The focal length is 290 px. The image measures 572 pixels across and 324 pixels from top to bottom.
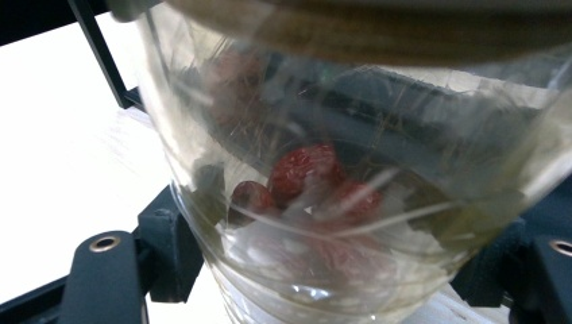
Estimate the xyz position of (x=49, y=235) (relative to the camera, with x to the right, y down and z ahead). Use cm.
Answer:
(-15.6, 4.9, 19.2)

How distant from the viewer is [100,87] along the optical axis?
0.311 m

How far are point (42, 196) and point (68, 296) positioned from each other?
21.8 centimetres

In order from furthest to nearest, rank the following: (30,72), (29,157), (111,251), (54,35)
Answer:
(54,35) > (30,72) > (29,157) > (111,251)

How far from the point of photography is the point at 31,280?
0.172 meters

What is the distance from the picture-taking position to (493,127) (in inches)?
7.94

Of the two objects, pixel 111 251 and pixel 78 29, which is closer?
pixel 111 251

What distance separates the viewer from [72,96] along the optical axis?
29.8 cm

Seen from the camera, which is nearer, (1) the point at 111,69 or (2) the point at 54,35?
(1) the point at 111,69

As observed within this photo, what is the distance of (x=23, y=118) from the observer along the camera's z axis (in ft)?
0.897

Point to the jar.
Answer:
[324, 203]

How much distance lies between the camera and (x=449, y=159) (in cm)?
19.1

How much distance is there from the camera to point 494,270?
0.067 metres

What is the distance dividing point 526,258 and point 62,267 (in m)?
0.224

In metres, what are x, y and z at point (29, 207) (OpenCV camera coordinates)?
(-0.183, 0.032, 0.207)

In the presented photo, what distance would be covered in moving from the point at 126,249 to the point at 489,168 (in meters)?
0.211

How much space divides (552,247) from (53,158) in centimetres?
30.4

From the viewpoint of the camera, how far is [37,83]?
315 millimetres
